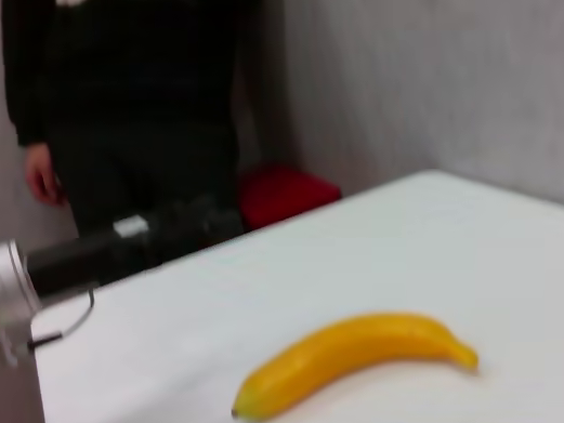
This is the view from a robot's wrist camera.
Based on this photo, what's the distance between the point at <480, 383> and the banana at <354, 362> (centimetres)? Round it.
roughly 10 cm
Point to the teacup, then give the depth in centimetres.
I can't spot any teacup.
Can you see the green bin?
No.
